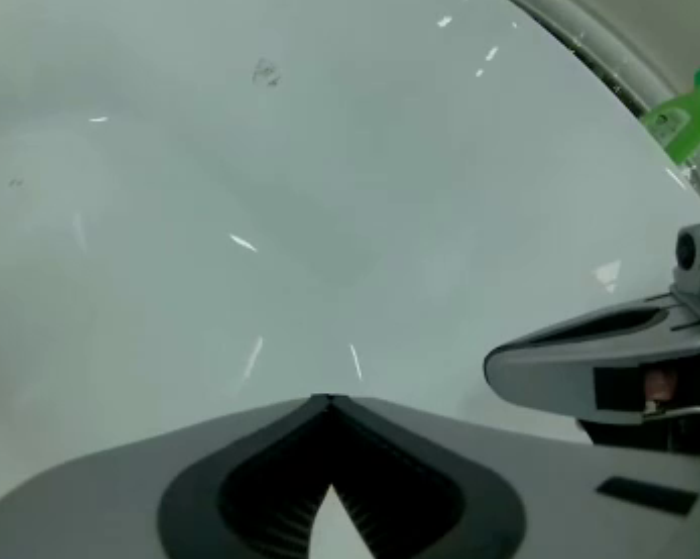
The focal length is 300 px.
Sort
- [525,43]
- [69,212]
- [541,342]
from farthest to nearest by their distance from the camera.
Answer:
1. [69,212]
2. [525,43]
3. [541,342]

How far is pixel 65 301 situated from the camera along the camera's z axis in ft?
0.852

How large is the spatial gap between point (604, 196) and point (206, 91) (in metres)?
0.470

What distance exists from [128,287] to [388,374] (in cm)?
33.2

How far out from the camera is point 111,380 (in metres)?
0.262

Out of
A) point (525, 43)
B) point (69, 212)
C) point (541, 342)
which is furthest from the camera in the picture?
point (69, 212)

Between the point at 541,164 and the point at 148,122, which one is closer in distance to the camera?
the point at 541,164

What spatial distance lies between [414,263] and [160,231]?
32.5 centimetres

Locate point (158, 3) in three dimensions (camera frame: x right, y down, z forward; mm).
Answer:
(-268, -392, 282)

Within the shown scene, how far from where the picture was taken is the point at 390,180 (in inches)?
12.55

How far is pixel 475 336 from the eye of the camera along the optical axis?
32.8 centimetres

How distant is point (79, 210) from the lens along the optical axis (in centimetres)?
30.6

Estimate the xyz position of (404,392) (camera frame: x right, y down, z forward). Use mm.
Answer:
(67, 138, 362)

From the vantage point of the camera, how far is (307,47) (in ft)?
0.914

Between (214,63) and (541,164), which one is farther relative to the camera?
(214,63)

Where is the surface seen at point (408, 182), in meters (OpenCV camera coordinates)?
(0.063, -0.102, 0.312)

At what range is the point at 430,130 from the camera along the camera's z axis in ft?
0.915

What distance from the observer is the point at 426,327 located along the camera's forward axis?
0.362 metres

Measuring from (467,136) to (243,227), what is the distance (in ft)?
0.955

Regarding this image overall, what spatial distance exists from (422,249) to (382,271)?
0.190ft

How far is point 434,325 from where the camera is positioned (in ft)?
1.168

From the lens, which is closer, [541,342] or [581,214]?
[541,342]

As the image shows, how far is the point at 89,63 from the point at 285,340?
535 millimetres
